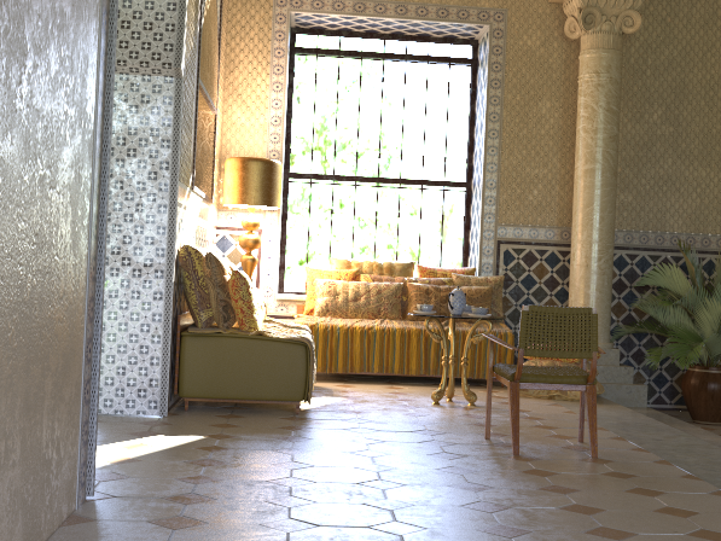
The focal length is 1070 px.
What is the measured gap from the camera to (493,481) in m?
7.38

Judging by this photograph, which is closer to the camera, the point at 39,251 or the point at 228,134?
the point at 39,251

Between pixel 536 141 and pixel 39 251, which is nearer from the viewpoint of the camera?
pixel 39 251

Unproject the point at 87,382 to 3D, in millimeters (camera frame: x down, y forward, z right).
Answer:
(640, 6192, -1561)

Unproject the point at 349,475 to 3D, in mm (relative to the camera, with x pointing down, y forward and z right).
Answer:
(1412, 7393, -73)

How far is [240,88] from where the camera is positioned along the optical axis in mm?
14824

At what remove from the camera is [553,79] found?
49.4ft

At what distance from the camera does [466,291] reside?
46.8ft

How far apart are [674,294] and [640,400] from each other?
1.60 metres

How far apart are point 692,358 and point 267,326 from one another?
5178mm

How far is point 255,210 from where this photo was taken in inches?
584

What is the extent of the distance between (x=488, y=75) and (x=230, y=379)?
683 centimetres

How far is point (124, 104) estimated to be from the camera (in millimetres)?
9790

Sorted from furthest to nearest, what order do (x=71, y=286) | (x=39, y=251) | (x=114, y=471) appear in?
(x=114, y=471) > (x=71, y=286) > (x=39, y=251)

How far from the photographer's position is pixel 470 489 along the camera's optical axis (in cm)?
707

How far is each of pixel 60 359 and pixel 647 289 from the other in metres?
11.2

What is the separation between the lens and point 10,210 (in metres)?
4.43

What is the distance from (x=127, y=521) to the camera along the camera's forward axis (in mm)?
5851

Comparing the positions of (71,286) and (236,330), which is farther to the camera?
(236,330)

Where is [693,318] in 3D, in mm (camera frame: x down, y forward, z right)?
(633, 14018, 4418)

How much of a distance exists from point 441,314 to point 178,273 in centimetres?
300

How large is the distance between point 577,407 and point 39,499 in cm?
785

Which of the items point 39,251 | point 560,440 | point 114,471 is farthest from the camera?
point 560,440
